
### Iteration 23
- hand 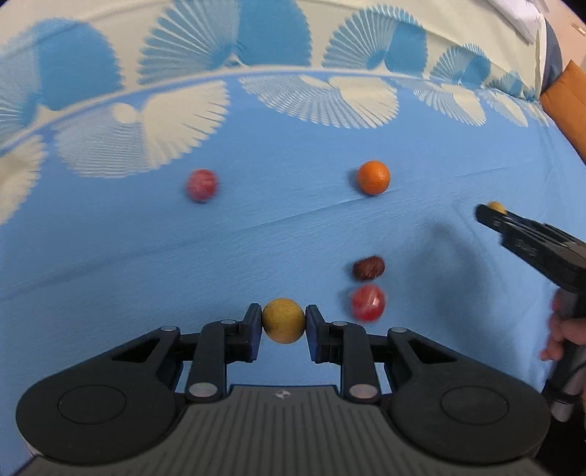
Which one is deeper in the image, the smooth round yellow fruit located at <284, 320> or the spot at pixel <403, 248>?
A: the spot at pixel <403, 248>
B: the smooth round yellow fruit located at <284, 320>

A

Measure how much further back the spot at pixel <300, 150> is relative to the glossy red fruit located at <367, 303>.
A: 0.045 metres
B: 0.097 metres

B

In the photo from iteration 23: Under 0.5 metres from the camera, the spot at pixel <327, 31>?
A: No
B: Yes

B

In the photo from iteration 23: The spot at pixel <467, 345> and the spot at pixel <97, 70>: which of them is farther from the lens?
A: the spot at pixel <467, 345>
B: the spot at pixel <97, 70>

B


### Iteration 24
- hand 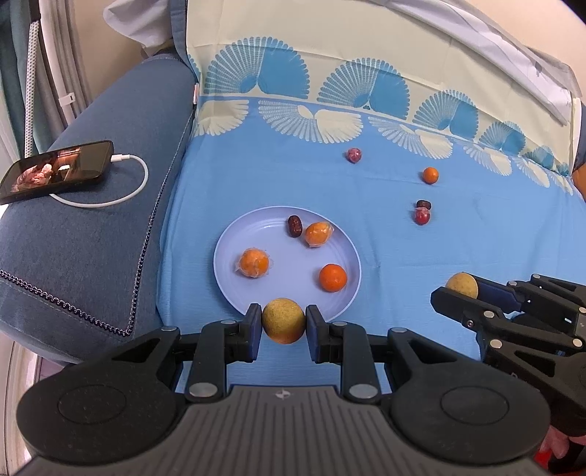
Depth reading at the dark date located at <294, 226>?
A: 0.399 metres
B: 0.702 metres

A

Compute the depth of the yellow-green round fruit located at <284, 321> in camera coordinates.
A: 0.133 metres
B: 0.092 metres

A

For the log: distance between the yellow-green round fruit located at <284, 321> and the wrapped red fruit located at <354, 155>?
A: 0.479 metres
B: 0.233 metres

A

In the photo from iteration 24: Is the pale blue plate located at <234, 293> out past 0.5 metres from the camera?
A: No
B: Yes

A

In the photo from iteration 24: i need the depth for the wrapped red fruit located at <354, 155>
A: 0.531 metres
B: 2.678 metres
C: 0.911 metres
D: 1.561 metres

A

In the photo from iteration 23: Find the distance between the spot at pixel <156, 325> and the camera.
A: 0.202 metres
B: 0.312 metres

A

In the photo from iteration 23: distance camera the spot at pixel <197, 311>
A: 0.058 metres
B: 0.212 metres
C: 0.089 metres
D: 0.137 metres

B

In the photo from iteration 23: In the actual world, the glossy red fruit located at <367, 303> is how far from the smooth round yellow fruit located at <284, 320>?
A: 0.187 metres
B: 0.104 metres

B

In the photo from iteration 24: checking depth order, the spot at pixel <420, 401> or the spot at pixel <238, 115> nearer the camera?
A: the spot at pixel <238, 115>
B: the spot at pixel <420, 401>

B

